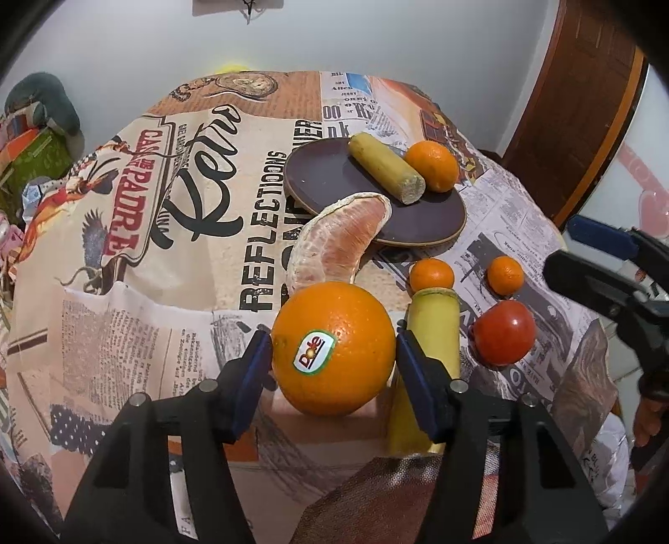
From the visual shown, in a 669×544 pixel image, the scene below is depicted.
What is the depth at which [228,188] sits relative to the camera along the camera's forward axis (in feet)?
0.761

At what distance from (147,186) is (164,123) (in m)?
0.180

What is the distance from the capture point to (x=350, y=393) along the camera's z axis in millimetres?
97

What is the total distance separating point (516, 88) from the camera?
125.0 cm

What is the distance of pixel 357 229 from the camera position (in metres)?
0.171

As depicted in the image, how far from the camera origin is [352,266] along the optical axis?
0.171m

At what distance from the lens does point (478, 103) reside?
1.354 m

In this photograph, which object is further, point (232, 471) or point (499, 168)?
point (499, 168)

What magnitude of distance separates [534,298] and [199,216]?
0.339m

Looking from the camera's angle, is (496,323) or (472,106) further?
(472,106)

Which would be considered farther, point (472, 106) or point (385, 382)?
point (472, 106)

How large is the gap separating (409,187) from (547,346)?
20.8cm

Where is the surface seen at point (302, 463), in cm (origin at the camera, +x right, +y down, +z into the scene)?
(-1.7, 10.1, 10.6)

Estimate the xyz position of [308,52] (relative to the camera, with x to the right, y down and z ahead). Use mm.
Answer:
(-129, -1047, 909)

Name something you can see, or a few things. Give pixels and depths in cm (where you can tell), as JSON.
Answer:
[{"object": "orange", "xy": [433, 165], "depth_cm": 23.6}, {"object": "pomelo segment", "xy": [341, 243], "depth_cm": 16.7}, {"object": "dark plate", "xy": [326, 176], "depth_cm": 25.7}, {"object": "Dole sticker", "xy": [313, 353], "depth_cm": 9.9}, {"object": "wooden door", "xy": [581, 101]}]

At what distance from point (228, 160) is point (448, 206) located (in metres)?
0.257

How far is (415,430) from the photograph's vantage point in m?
0.102

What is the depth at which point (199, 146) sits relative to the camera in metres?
0.251
